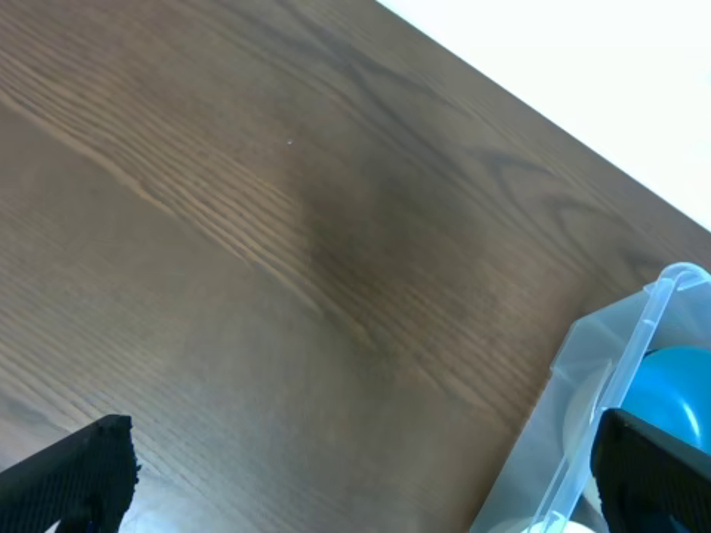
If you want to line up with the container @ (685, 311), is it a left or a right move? Right.
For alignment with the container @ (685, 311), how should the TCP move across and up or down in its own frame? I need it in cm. 28.2 cm to the right, then 14.1 cm down.
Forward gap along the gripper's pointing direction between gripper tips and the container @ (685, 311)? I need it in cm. 27.8 cm.
